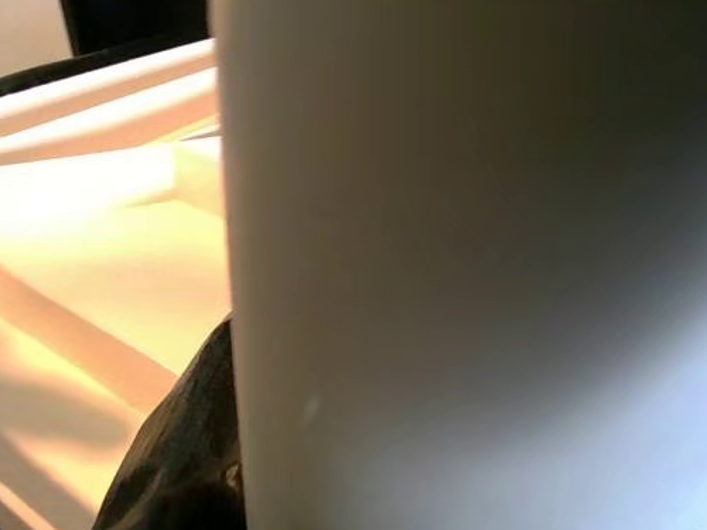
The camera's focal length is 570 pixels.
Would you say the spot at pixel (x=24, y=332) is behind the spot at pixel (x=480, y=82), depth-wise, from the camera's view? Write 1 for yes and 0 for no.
1
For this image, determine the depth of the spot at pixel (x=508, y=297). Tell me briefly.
4.9cm from the camera.
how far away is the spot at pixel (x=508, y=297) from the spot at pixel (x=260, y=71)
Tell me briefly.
I'd say 2.9cm.
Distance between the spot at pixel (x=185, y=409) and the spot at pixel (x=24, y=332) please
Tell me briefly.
roughly 17.0cm
